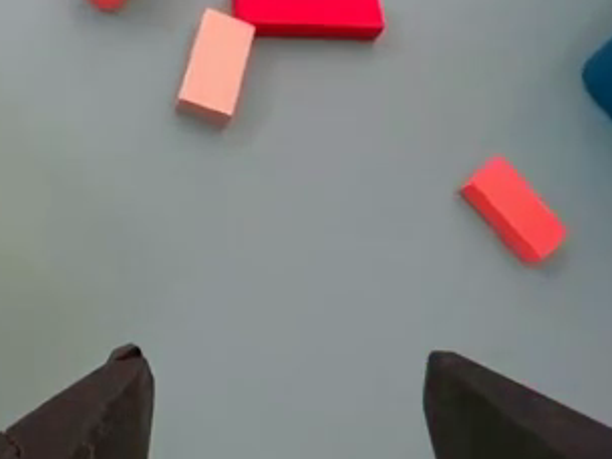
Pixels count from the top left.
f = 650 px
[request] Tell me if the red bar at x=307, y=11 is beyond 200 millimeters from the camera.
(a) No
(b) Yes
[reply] (b)
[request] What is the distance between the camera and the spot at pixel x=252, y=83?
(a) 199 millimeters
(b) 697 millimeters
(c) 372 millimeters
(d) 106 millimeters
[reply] (c)
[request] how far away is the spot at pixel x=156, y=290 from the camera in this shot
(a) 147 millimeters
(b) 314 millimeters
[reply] (b)
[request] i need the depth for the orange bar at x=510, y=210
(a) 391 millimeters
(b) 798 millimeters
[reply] (a)
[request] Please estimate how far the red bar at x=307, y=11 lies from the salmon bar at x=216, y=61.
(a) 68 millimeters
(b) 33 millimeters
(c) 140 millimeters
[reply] (a)
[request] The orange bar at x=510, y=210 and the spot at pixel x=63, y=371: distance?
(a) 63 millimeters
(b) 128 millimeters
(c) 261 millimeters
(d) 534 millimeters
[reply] (c)
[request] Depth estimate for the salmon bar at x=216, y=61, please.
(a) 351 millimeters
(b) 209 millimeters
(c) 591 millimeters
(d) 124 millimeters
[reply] (a)
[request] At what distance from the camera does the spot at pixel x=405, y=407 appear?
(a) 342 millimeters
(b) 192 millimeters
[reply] (a)
